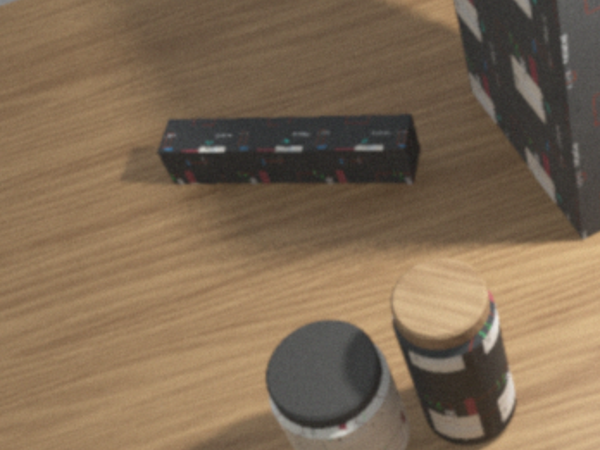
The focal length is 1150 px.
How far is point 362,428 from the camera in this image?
28.21 inches

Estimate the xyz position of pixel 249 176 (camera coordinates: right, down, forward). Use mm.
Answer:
(-42, -40, 961)

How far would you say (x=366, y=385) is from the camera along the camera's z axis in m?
0.71

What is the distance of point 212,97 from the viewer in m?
1.05

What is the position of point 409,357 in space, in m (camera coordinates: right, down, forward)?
(0.067, 0.081, 0.697)

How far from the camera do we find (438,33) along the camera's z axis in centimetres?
102.2

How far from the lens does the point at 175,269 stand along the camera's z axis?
93.4 centimetres

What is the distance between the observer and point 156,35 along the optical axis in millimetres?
1121

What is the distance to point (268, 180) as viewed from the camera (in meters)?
0.96

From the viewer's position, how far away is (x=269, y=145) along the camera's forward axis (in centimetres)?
93.0

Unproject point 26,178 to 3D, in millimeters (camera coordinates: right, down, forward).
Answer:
(-245, -41, 1045)

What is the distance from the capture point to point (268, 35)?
1.08 meters
